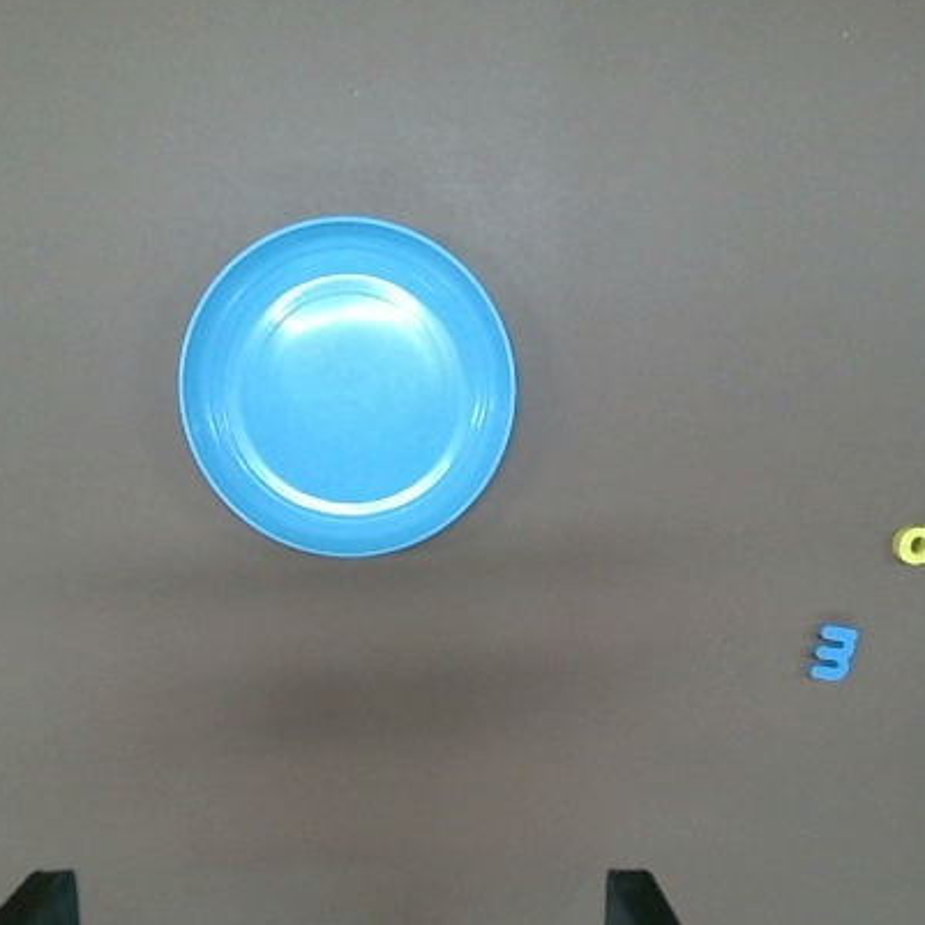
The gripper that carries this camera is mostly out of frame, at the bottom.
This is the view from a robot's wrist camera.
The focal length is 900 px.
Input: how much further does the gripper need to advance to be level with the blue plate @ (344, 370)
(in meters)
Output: About 0.389 meters
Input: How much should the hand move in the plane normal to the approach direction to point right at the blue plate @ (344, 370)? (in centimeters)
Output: Left by 2.5 centimeters and up by 13.8 centimeters
